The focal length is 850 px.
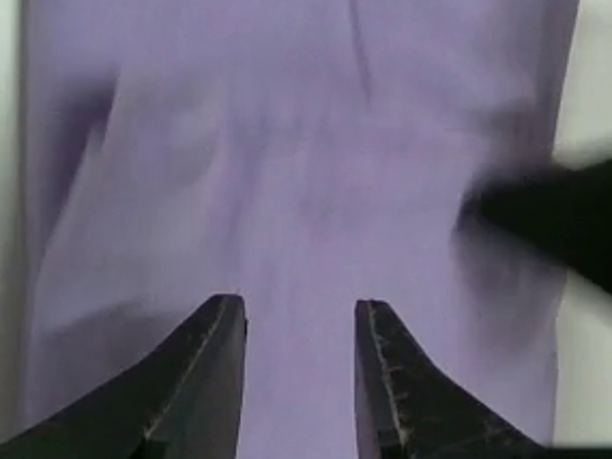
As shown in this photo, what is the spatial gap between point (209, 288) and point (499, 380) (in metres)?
0.169

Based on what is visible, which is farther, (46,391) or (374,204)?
(374,204)

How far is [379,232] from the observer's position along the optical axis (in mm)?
243

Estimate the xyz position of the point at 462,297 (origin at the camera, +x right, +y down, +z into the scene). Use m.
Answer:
(0.054, 0.023, 0.289)

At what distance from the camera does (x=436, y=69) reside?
0.843ft

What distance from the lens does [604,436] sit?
1.516ft

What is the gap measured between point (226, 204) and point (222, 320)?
0.211 ft

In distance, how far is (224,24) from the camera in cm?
18.2

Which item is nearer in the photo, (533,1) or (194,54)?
(194,54)

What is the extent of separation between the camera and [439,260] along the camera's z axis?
0.272 metres

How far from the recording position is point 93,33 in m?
0.155

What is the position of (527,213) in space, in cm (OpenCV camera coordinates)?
(7.1, -0.5, 27.0)

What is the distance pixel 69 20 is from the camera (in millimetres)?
151

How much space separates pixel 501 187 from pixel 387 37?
0.069 metres

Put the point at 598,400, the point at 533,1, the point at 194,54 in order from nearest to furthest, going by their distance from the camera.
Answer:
1. the point at 194,54
2. the point at 533,1
3. the point at 598,400

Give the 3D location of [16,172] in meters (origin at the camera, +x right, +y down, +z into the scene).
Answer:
(-0.050, -0.010, 0.148)

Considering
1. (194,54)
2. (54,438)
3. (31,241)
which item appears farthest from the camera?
(194,54)

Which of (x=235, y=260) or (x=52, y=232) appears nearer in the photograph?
(x=52, y=232)

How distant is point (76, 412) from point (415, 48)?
0.583 ft

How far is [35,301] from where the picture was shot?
154 mm

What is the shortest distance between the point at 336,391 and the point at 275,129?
0.079 meters

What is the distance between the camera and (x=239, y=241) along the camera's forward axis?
0.644ft
